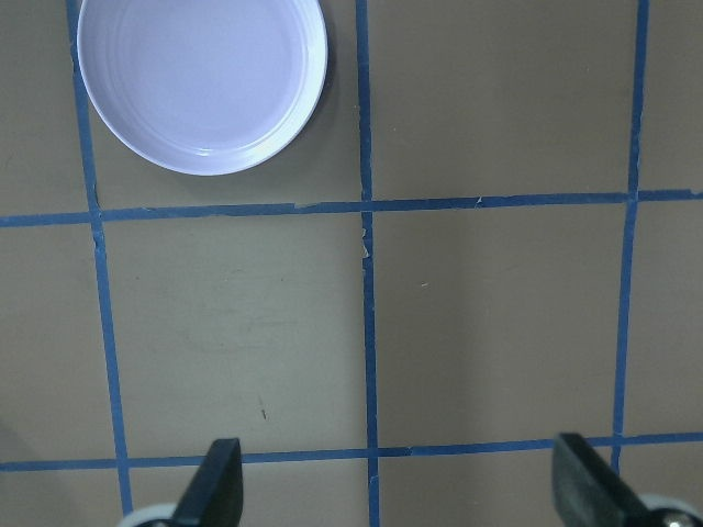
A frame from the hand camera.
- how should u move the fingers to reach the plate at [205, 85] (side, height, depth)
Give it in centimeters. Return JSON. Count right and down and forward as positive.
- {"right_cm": -14.2, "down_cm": -18.0, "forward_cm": 29.6}
